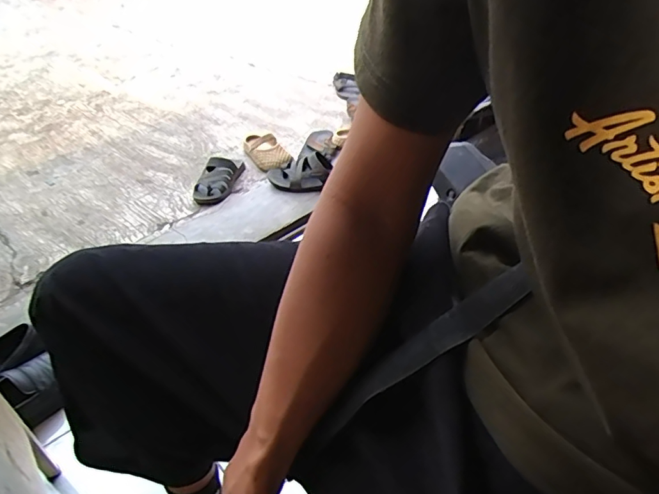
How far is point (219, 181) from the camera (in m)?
1.401
